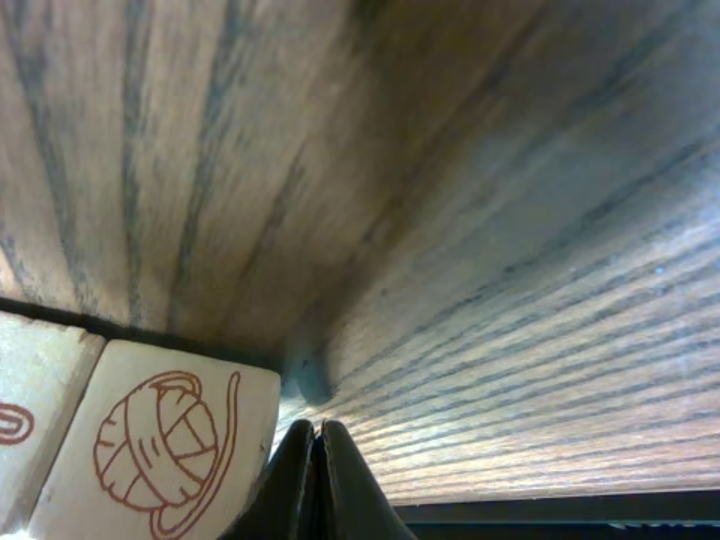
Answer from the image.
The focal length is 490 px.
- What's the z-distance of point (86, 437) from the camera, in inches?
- 2.9 in
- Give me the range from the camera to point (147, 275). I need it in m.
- 0.062 m
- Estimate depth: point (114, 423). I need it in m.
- 0.075 m
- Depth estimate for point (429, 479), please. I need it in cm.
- 15.0 cm
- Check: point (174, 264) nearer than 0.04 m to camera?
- No
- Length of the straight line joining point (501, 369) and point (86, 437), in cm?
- 6.5 cm
